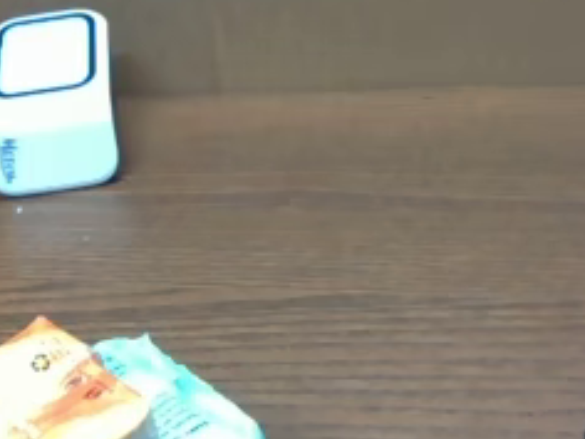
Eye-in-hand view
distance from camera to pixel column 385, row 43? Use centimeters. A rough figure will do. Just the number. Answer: 60
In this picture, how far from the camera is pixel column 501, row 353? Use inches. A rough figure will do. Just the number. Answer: 15
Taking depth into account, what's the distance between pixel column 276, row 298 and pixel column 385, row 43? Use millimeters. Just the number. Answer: 267
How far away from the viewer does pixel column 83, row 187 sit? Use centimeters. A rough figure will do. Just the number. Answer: 53
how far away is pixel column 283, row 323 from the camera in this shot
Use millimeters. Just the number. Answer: 400
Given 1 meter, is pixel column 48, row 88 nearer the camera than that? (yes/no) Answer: yes
